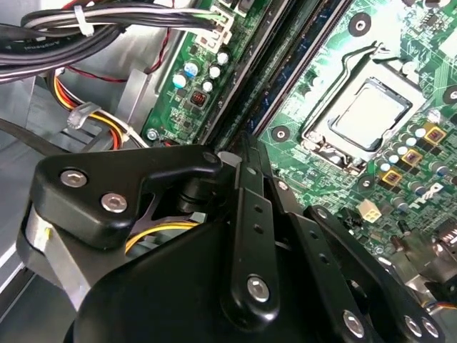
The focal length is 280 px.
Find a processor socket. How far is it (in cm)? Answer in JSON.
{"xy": [372, 99], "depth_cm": 16.8}
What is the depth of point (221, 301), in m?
0.065
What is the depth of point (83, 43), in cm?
11.5
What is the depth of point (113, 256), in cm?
7.3
